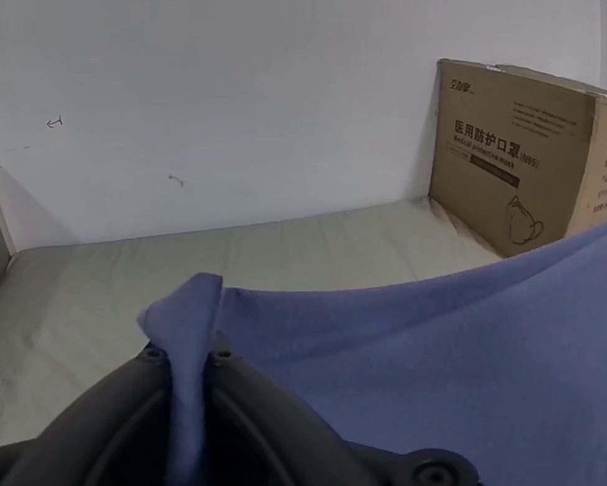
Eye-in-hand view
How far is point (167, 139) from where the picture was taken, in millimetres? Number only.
916
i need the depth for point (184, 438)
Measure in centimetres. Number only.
8.7
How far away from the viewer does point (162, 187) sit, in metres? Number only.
0.983
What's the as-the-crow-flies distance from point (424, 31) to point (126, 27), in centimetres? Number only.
94.2
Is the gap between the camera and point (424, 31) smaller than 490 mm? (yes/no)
No.
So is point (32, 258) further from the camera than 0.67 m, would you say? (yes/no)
Yes.
